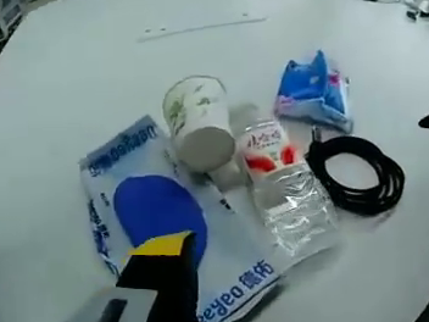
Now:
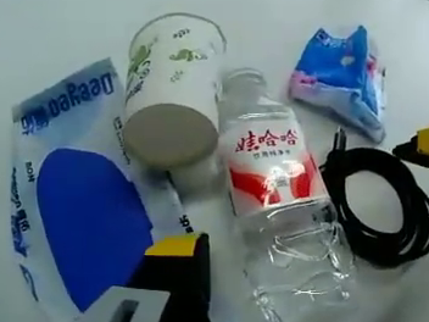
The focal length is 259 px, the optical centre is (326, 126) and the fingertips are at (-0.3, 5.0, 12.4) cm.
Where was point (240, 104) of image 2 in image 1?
[244, 123]
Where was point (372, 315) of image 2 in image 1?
[364, 248]
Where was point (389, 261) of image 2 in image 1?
[372, 212]
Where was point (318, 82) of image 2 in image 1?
[294, 100]
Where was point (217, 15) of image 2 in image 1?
[213, 69]
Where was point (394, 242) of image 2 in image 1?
[375, 197]
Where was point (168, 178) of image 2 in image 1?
[209, 178]
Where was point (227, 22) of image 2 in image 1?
[222, 72]
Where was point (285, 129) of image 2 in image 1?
[273, 130]
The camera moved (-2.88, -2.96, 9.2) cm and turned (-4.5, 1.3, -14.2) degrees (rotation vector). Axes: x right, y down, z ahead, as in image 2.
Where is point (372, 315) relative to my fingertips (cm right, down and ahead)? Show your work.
In image 1: (364, 248)
Lens distortion: too large to triangulate
Depth ≈ 15.0 cm
Right of the camera ≈ 3.3 cm
Down from the camera ≈ 13.8 cm
From the fingertips = (right, down, depth) − fingertips = (3.3, 13.8, 15.0) − (-0.3, 5.0, 12.4) = (3.6, 8.8, 2.6) cm
Between the fingers? no
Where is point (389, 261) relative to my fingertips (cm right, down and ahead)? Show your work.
In image 1: (372, 212)
Lens distortion: too large to triangulate
Depth ≈ 17.5 cm
Right of the camera ≈ 4.8 cm
Down from the camera ≈ 10.3 cm
From the fingertips = (right, down, depth) − fingertips = (4.8, 10.3, 17.5) − (-0.3, 5.0, 12.4) = (5.1, 5.3, 5.1) cm
Between the fingers? no
